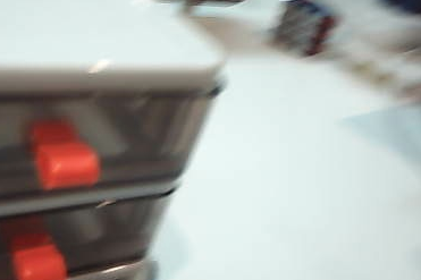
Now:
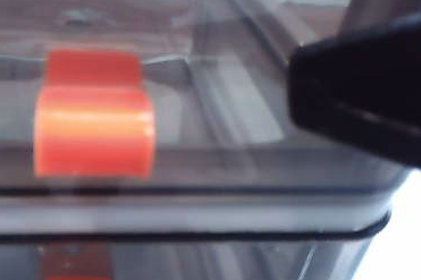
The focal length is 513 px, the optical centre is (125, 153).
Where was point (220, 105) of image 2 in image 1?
[102, 140]
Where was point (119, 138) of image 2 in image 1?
[71, 163]
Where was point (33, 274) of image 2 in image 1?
[1, 234]
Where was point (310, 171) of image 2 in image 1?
[140, 165]
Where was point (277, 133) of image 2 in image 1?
[126, 149]
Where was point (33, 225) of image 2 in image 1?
[7, 206]
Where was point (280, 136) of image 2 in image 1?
[128, 151]
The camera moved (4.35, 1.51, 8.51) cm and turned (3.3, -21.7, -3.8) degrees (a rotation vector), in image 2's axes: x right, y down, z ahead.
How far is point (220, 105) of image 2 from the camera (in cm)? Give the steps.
Same point in image 1: (102, 140)
Lens distortion: small
With the camera's turn undone = (102, 140) rotated by (-3.3, 21.7, 3.8) degrees = (303, 175)
Disparity in x = 303 − 220 = 83 px
Pixels from centre = 303 − 125 = 178 px
Depth = (focal length × move right − pixels from centre × move ahead) / disparity = (513 × 4.35 − 178 × 8.51) / 83 = (2231.55 − 1514.78) / 83 = 716.77 / 83 = 8.6 cm
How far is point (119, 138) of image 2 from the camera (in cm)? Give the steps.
Same point in image 1: (71, 163)
Lens distortion: small
With the camera's turn undone = (71, 163) rotated by (-3.3, 21.7, 3.8) degrees = (268, 197)
Disparity in x = 268 − 119 = 149 px
Pixels from centre = 268 − 125 = 143 px
Depth = (focal length × move right − pixels from centre × move ahead) / disparity = (513 × 4.35 − 143 × 8.51) / 149 = (2231.55 − 1216.93) / 149 = 1014.62 / 149 = 6.8 cm
